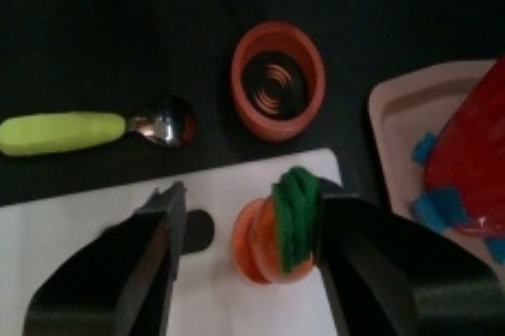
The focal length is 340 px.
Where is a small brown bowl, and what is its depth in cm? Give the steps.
Pixel: (285, 92)
Opposite edges: (230, 81), (324, 81)
Size in pixels = 324 − 230 = 94 px
Real size ≈ 6.7 cm
Depth = focal length × real size / size in pixels = 340 × 6.7 / 94 = 24.2 cm
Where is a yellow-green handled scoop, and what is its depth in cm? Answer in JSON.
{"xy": [169, 123], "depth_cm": 25.6}
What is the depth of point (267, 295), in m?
0.231
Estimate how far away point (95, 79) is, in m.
0.266
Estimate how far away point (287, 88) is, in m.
0.261
